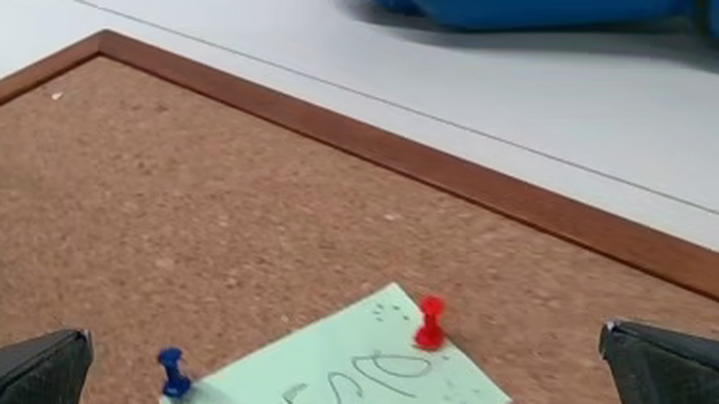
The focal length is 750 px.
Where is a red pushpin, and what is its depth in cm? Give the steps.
Pixel: (430, 322)
Edges: (430, 295), (430, 351)
Size in pixels = 351 - 295 = 56 px
True size ~ 1.6 cm
Depth = focal length * true size / size in pixels = 750 * 1.6 / 56 = 21.4 cm
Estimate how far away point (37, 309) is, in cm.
23.4
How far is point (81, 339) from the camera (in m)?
0.103
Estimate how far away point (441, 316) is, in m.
0.216
